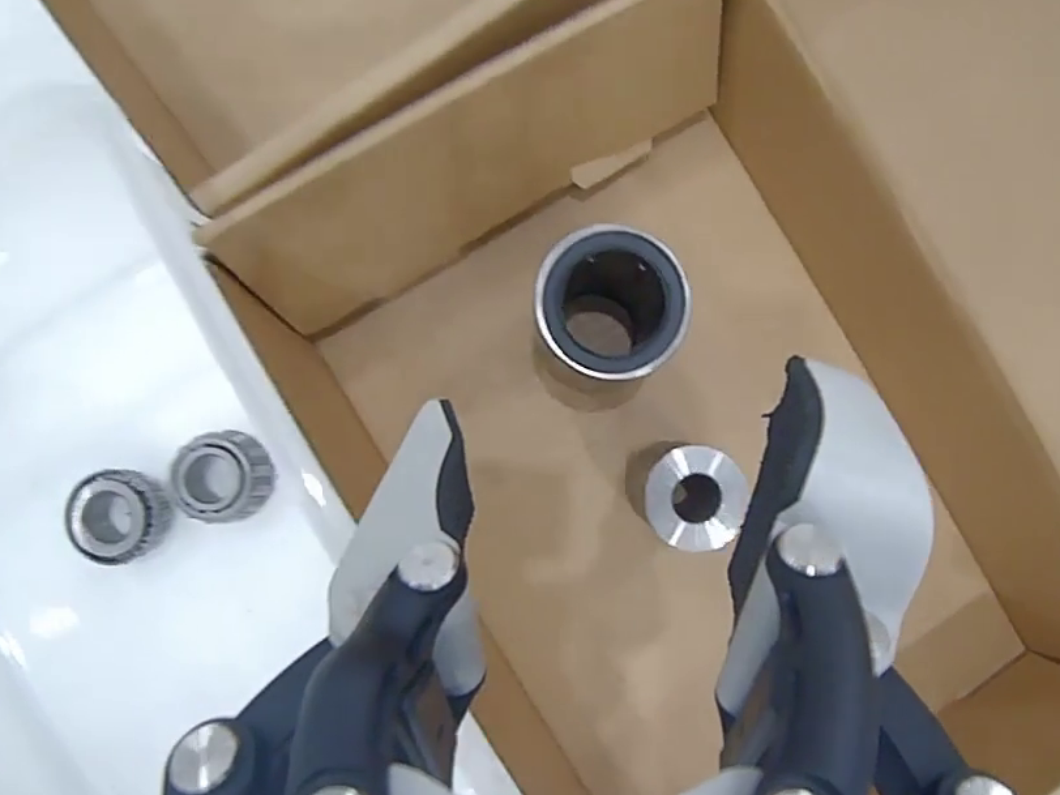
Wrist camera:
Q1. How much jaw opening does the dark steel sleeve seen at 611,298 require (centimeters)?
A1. About 4.9 cm

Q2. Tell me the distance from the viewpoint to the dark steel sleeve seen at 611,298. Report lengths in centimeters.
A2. About 24.3 cm

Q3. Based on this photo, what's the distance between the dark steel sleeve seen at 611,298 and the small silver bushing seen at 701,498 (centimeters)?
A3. About 8.4 cm

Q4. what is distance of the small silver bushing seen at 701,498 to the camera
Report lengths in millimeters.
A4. About 222 mm

